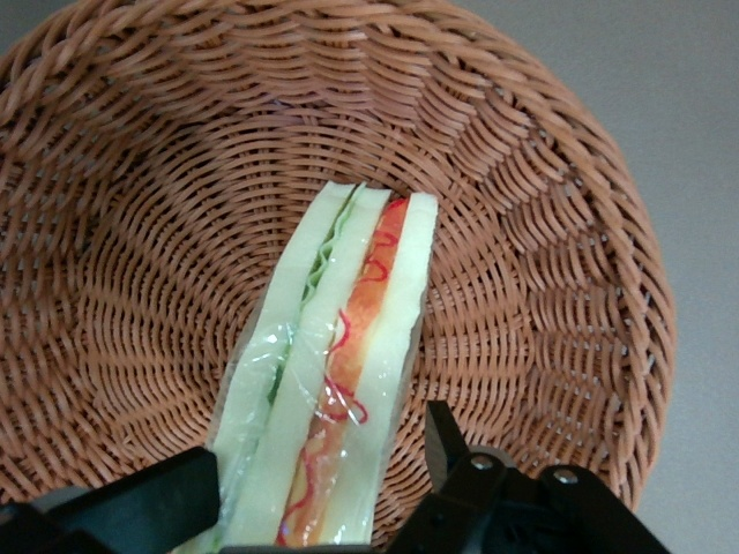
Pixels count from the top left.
the depth at the sandwich near 346,346?
[1] 77 mm [2] 143 mm
[2] 143 mm
Depth comparison between the reddish-brown woven basket near 139,173 and the spot at 54,85: which is farther?
[1] the spot at 54,85 [2] the reddish-brown woven basket near 139,173
[2] the reddish-brown woven basket near 139,173
So how far is the reddish-brown woven basket near 139,173 from the spot at 465,367?
[1] 323 mm [2] 167 mm
[2] 167 mm
I want to know how far the spot at 580,397 is from the camera.
[1] 180 mm [2] 104 mm
[1] 180 mm
How far away does the spot at 238,526 sit from the point where this was shot?
[1] 129 mm [2] 69 mm
[1] 129 mm
Give the depth of the spot at 657,47 relative to the camera.
[1] 111 mm [2] 325 mm [3] 190 mm [4] 65 mm
[3] 190 mm
